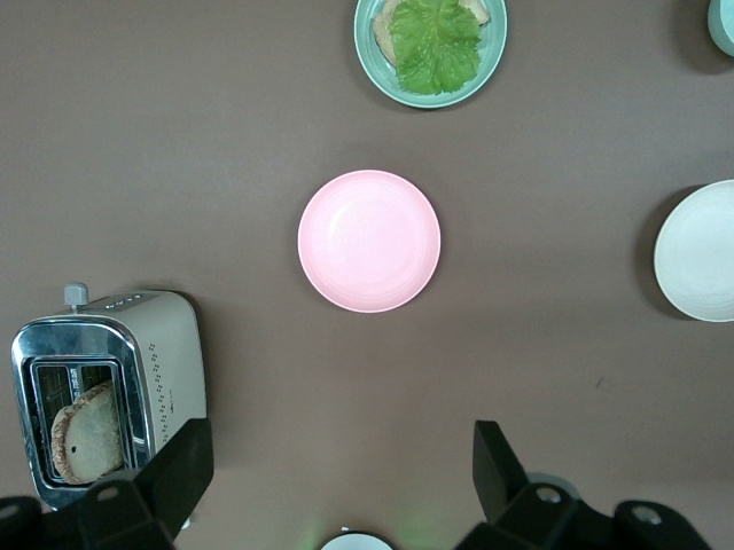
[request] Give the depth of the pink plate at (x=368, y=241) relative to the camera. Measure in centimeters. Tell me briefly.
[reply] Somewhere near 64.3 centimeters.
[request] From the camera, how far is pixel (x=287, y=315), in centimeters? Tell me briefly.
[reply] Roughly 67.2 centimeters.
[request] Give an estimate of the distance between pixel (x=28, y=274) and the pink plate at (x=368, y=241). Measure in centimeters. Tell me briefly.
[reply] I get 52.3 centimeters.
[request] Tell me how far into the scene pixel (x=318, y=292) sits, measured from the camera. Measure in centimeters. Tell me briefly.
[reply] The camera is 66.5 centimeters from pixel (x=318, y=292).
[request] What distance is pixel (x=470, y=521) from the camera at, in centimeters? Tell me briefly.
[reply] About 71.8 centimeters.
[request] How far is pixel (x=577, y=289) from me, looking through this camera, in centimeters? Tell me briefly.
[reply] The camera is 65.1 centimeters from pixel (x=577, y=289).
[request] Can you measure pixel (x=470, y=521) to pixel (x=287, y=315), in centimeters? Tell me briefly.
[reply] That's roughly 44.8 centimeters.
